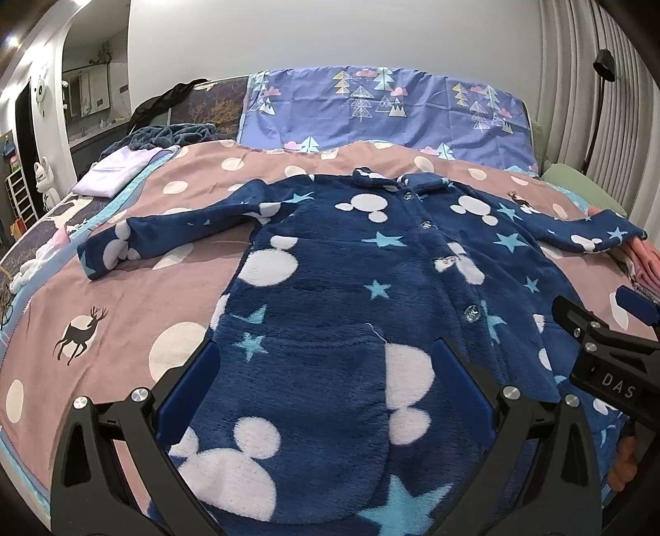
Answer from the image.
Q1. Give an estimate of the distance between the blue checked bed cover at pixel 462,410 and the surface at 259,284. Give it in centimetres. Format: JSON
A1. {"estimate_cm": null}

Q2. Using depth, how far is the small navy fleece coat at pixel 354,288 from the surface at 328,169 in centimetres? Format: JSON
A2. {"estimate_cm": 60.7}

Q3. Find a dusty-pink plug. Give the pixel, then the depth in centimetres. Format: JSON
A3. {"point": null, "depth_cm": null}

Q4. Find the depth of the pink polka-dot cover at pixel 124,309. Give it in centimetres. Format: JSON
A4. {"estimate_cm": 24.6}

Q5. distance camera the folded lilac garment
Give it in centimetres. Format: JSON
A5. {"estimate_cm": 56.6}

